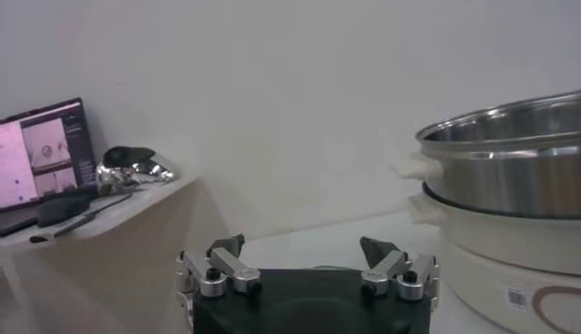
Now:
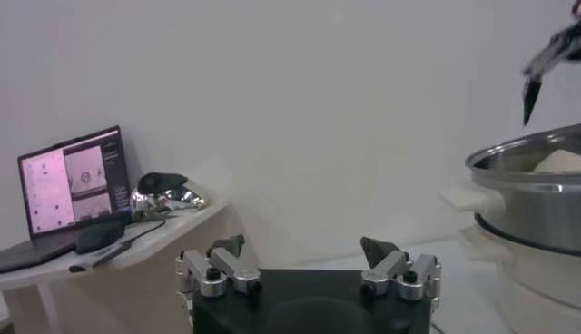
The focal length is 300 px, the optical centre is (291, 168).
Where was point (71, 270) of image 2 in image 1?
[31, 240]
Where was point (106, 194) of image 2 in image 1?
[70, 168]
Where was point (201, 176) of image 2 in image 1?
[168, 150]
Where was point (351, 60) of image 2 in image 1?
[319, 35]
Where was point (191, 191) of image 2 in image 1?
[159, 165]
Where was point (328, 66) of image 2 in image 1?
[295, 40]
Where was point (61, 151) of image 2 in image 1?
[18, 123]
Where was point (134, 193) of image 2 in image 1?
[100, 167]
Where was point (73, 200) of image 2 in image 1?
[35, 174]
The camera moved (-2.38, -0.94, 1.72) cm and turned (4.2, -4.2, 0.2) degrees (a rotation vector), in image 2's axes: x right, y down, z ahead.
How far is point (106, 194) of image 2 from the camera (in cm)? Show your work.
In image 1: (70, 168)
Lens distortion: small
Corrected for the turn = (70, 168) rotated by (-4.2, 4.2, -0.2) degrees = (102, 190)
Parallax in x = 102 - 106 = -4 px, too small to triangulate
Depth by eye ≈ 79.1 cm
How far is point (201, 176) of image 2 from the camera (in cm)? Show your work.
In image 1: (168, 150)
Lens distortion: small
Corrected for the turn = (168, 150) rotated by (-4.2, 4.2, -0.2) degrees = (193, 173)
Parallax in x = 193 - 201 = -8 px, too small to triangulate
Depth by eye ≈ 78.0 cm
